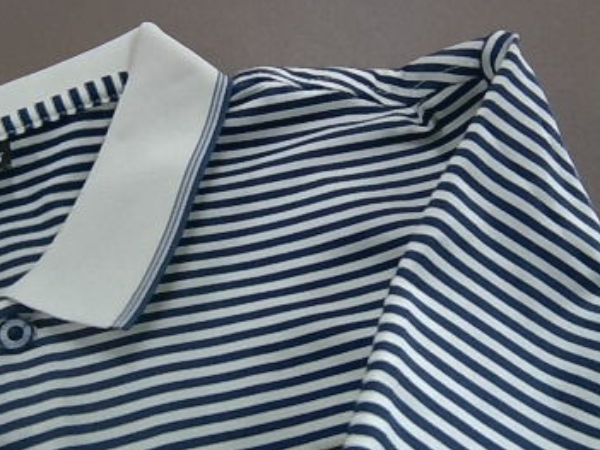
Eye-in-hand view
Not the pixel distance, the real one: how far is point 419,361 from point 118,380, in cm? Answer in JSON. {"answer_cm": 9.5}
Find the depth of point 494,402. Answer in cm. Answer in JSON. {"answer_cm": 23.4}
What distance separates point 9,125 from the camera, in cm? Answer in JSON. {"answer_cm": 29.1}
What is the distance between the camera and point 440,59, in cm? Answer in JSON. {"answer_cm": 29.6}
